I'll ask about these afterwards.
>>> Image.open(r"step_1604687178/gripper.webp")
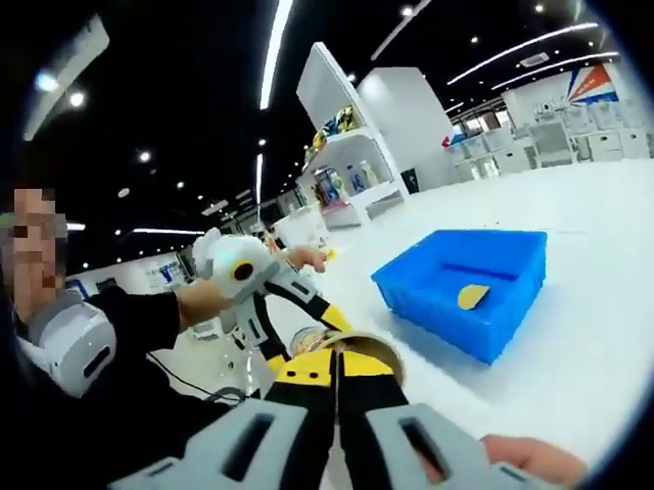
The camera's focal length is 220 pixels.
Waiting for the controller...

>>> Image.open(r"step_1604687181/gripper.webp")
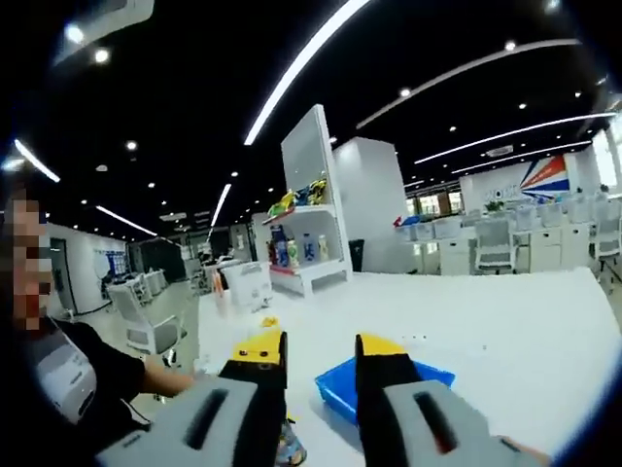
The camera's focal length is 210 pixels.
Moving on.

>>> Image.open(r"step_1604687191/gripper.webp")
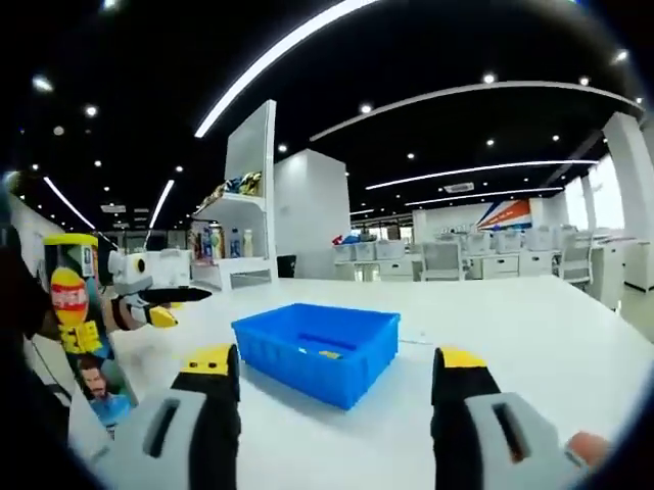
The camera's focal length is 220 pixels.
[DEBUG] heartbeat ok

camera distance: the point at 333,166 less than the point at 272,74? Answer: nope
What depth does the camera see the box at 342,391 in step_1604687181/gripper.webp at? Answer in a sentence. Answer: From the lens, the box at 342,391 in step_1604687181/gripper.webp is about 14.2 inches away.
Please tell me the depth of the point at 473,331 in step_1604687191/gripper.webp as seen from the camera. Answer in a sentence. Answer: In camera coordinates, the point at 473,331 in step_1604687191/gripper.webp has a depth of 13.3 inches.
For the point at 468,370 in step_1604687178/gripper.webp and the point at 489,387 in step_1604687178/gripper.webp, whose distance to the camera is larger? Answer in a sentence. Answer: Out of the point at 468,370 in step_1604687178/gripper.webp and the point at 489,387 in step_1604687178/gripper.webp, the one further from the camera is the point at 468,370 in step_1604687178/gripper.webp.
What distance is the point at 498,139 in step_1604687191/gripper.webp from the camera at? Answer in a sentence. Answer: The z-distance from the camera to the point at 498,139 in step_1604687191/gripper.webp is 112.8 inches.
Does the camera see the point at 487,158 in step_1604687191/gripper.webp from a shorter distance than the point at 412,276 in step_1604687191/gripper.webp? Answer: nope
